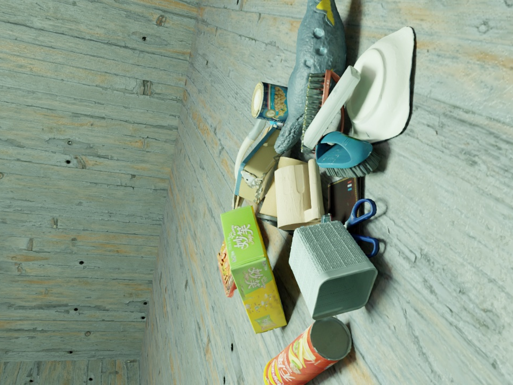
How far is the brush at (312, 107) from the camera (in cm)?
82.0
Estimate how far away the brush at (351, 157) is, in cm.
75.8
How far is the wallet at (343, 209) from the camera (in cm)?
79.3
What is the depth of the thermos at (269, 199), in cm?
95.9
